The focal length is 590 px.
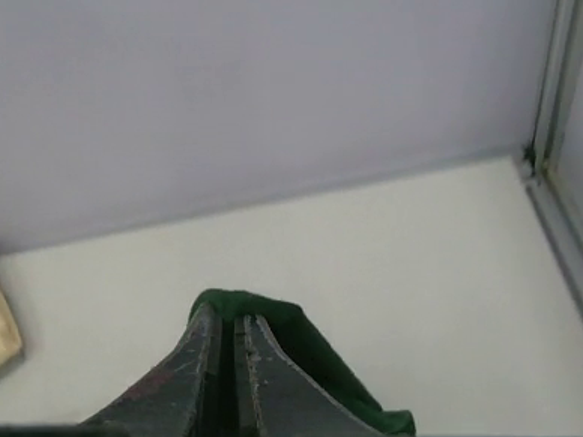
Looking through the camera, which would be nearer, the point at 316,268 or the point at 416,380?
the point at 416,380

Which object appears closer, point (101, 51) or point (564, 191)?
point (101, 51)

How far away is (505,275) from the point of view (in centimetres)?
68.7

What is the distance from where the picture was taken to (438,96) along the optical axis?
74.9 cm

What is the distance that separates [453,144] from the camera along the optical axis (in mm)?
814

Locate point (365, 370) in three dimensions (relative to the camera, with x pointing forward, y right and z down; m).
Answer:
(0.647, 0.080, 0.166)

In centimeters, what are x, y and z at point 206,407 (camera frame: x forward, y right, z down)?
(8.2, -1.2, 2.7)

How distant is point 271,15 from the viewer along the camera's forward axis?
63.3 centimetres

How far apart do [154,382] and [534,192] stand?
769 millimetres

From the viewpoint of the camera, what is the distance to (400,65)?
0.70 meters

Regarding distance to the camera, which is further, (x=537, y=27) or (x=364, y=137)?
(x=364, y=137)

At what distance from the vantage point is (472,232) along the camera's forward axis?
0.73 metres

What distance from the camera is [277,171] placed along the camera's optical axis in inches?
31.95

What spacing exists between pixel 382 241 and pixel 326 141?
0.489 ft

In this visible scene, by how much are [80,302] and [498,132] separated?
607 mm

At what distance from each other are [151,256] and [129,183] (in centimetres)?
10.4

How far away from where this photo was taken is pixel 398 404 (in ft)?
2.02

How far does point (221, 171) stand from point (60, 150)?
21.2cm

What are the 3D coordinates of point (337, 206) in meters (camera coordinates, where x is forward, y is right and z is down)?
(0.797, 0.060, -0.016)

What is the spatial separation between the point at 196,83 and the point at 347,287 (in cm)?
30.2

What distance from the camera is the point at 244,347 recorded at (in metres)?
0.11
